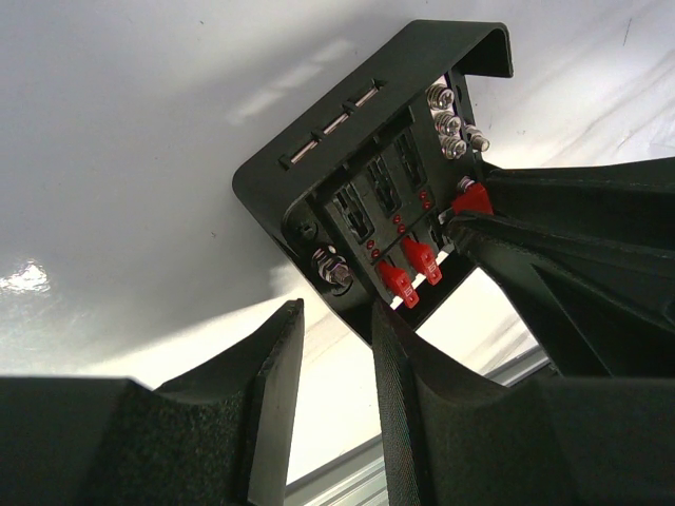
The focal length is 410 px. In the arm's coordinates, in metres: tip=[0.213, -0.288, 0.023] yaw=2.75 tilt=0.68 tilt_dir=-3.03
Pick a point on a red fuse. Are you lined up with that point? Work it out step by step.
Red fuse: pixel (394, 276)
Where the gripper would land if it went straight down: (314, 299)
Error right in the image ≈ 0.023 m
Error up in the image ≈ 0.010 m
Image right, in the arm's axes = (cos(yaw), sin(yaw)) = (cos(2.75), sin(2.75)) = (-0.924, 0.382)
Image up, in the arm's axes = (-sin(yaw), cos(yaw)) = (-0.382, -0.924)
Move = error right * image right + error up * image up = 0.023 * (-0.924, 0.382) + 0.010 * (-0.382, -0.924) = (-0.025, 0.000) m
Target = tip + move = (0.213, -0.288) + (-0.025, 0.000) = (0.188, -0.288) m
Distance to move = sqrt((-0.025)^2 + 0.000^2) = 0.025 m
Lined up (within 0.02 m)? 0.025 >= 0.02, so no
